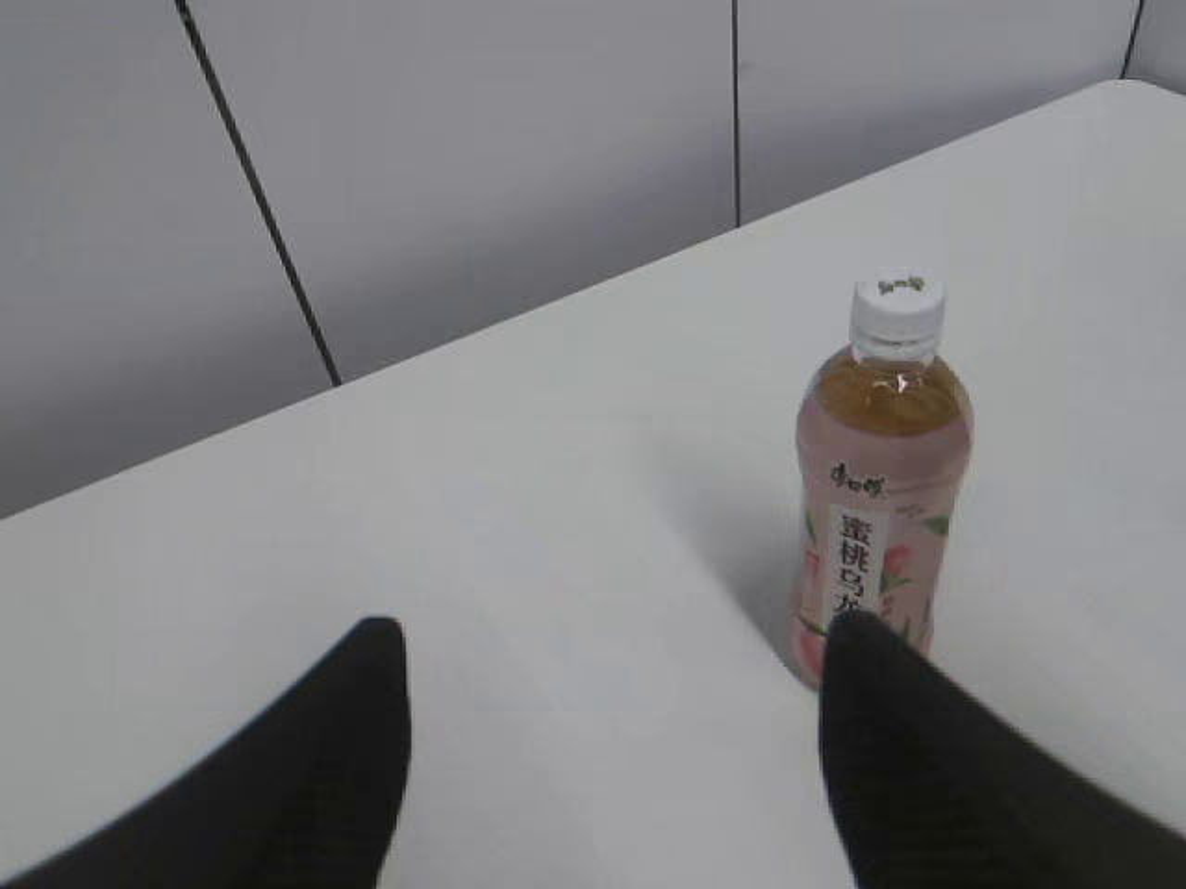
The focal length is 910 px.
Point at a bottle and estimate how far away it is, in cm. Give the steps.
Location: (883, 493)
Endpoints: (802, 479), (961, 482)
Size in the image = sqrt((961 - 802)^2 + (482 - 479)^2) = 159 px
Real size ≈ 5.8 cm
Depth = focal length * real size / size in the image = 910 * 5.8 / 159 = 33.2 cm
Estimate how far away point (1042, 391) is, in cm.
57.3
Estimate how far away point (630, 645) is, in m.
0.472
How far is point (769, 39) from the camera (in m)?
0.797
